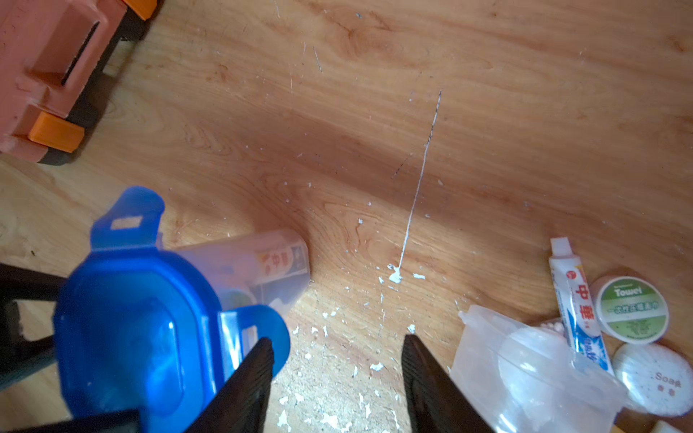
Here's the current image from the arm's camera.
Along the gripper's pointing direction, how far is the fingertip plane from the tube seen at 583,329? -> 6.6 centimetres
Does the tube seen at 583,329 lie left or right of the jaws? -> right
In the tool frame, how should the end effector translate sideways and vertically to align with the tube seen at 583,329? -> right by 18.5 centimetres, down by 7.0 centimetres
